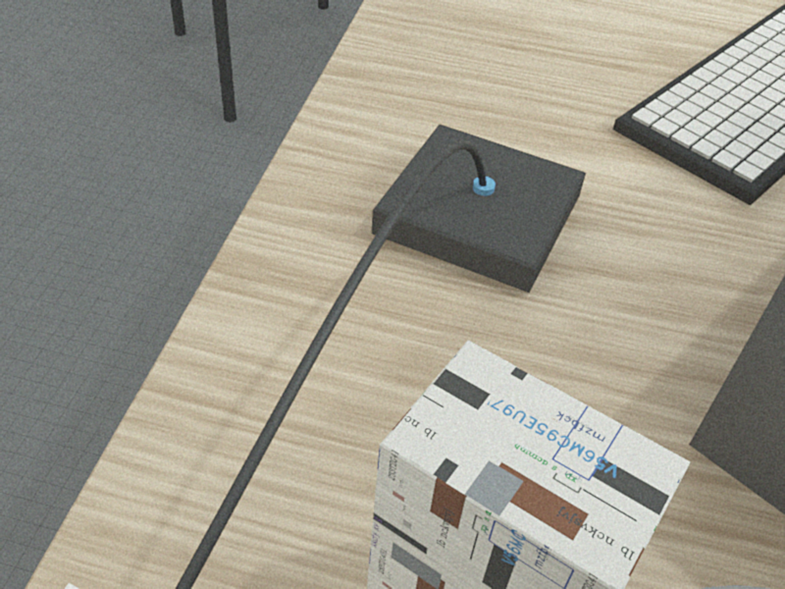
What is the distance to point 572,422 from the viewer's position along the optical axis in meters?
0.326

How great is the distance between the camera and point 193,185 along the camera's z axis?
1.725m

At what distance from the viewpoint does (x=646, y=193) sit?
66.9cm

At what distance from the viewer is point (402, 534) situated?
0.348m

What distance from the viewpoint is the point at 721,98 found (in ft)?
2.435

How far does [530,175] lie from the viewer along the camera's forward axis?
2.080 feet

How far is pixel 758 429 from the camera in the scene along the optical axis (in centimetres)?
46.5

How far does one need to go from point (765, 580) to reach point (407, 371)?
0.755 ft

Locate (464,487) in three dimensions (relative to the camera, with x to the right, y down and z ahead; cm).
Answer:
(2.6, 6.8, 30.4)

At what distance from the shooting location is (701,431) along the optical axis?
498mm

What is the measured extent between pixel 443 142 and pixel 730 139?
0.789 ft

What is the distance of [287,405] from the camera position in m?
0.347

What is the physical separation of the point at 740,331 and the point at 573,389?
0.133 m

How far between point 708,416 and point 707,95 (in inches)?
14.21

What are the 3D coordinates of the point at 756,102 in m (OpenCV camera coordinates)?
(0.312, -0.165, 0.736)

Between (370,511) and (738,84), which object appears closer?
(370,511)

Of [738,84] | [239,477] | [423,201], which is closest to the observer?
[239,477]

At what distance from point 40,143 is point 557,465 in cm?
171.5

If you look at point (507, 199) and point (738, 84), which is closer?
point (507, 199)

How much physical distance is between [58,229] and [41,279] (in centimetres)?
13.1

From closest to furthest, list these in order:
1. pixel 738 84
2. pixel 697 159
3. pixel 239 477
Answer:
pixel 239 477
pixel 697 159
pixel 738 84

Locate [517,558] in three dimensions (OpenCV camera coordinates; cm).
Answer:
(4.5, 9.4, 30.5)

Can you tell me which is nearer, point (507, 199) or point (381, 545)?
point (381, 545)
